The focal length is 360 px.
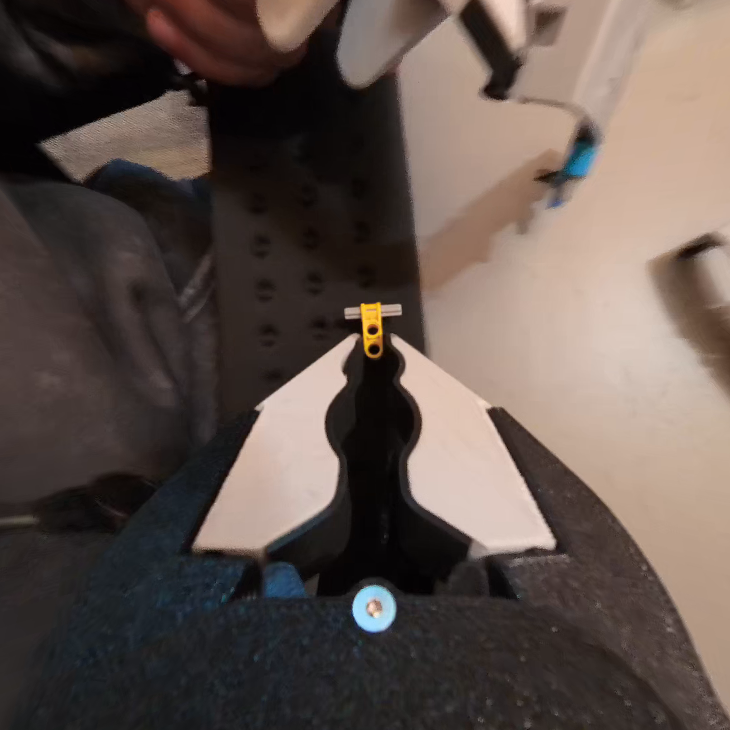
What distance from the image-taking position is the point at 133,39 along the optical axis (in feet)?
0.59

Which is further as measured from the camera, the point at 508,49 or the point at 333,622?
the point at 508,49

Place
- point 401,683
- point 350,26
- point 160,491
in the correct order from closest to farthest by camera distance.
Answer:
point 401,683 < point 160,491 < point 350,26

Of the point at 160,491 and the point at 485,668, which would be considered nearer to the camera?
the point at 485,668

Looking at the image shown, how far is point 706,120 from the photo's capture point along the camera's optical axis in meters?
0.17

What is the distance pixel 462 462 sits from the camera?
0.08 meters

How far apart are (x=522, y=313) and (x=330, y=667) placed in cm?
16.5

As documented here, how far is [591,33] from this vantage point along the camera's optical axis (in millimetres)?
74

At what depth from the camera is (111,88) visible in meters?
0.20

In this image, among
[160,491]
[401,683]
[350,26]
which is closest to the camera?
[401,683]

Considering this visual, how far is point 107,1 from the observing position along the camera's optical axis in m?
0.16

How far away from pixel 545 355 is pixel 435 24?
0.13 meters

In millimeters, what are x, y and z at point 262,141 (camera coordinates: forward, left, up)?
(182, 48, 107)

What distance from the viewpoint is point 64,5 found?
0.16 meters

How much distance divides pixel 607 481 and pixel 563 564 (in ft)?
0.43

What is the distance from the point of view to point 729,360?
15.8cm

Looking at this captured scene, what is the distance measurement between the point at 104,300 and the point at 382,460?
0.17 meters

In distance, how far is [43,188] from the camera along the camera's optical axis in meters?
0.24

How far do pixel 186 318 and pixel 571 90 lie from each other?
0.24 meters

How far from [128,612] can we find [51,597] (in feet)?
0.33

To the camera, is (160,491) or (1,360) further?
(1,360)

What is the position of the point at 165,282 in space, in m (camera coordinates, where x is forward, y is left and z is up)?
(0.233, 0.123, 0.050)

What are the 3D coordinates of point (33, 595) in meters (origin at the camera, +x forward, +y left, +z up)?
(0.117, 0.104, -0.073)
